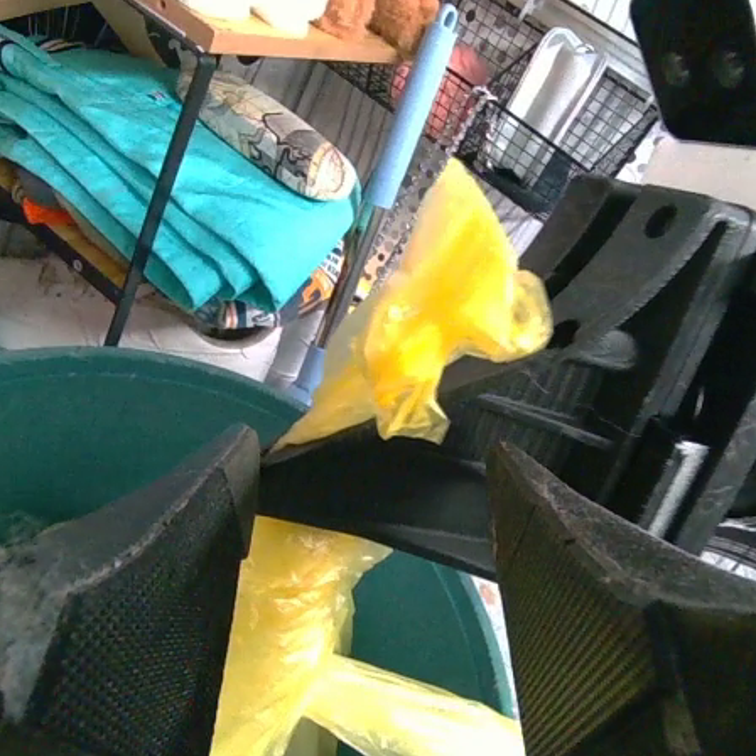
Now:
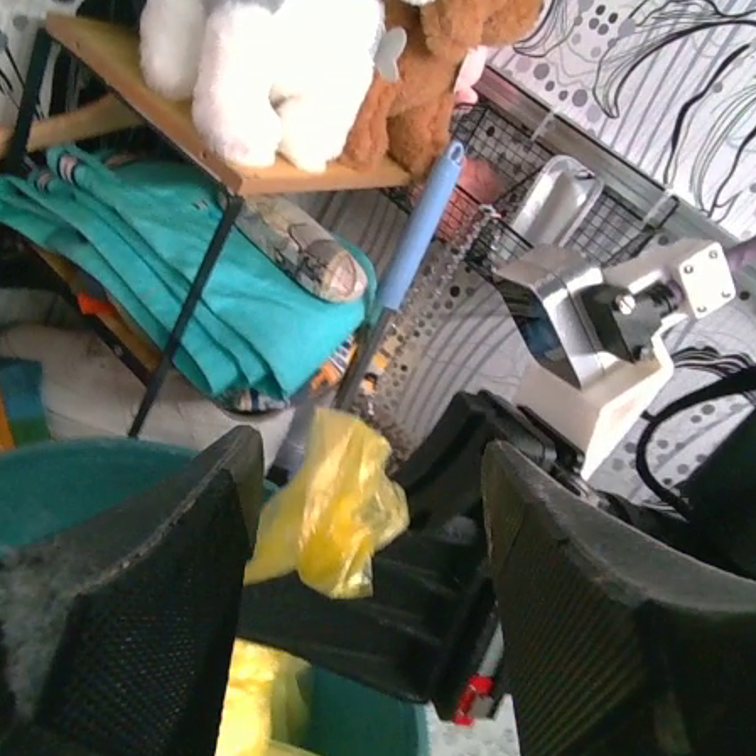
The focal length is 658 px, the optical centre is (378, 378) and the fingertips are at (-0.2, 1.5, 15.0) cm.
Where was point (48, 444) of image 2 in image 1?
[5, 355]
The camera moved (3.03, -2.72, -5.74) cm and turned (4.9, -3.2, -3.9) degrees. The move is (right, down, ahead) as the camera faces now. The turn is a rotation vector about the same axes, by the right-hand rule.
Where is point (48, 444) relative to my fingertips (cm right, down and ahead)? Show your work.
Match in image 1: (5, 355)
Lens distortion: small
Corrected for the turn = (5, 355) rotated by (-4.9, 3.2, 3.9) degrees = (53, 388)
Shift in y = 388 − 444 = -56 px
Pixels from centre = 388 − 378 = 10 px
Depth = (focal length × move down − pixels from centre × move ahead) / shift = (658 × (-2.72) − 10 × (-5.74)) / (-56) = (-1789.76 − (-57.4)) / (-56) = -1732.36 / (-56) = 30.9 cm
Right of the camera ≈ -15.7 cm
Down from the camera ≈ 3.2 cm
From the fingertips = (right, down, depth) − fingertips = (-15.7, 3.2, 30.9) − (-0.2, 1.5, 15.0) = (-15.5, 1.7, 15.9) cm
Would closing now pinch that exact spot? no
